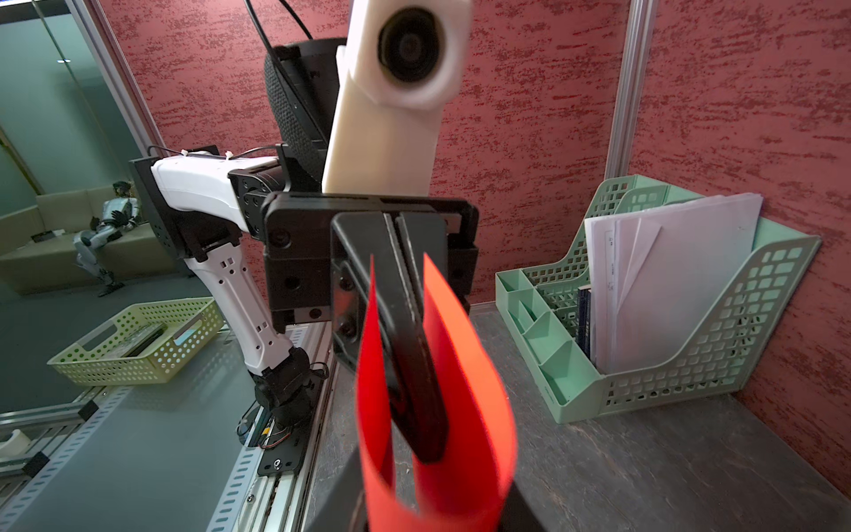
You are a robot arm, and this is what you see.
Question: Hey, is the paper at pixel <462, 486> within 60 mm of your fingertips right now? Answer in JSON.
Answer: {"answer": true}

